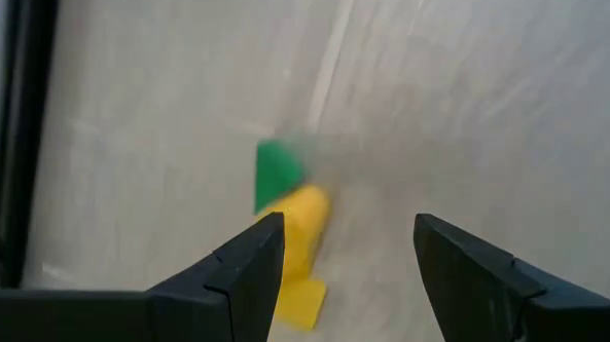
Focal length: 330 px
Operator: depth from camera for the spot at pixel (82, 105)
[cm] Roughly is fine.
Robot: The depth is 24cm.
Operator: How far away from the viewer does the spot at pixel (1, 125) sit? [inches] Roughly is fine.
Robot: Maybe 9in.
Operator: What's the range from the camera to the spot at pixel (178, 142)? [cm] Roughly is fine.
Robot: About 22cm from the camera.
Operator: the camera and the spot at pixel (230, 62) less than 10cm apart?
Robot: nope
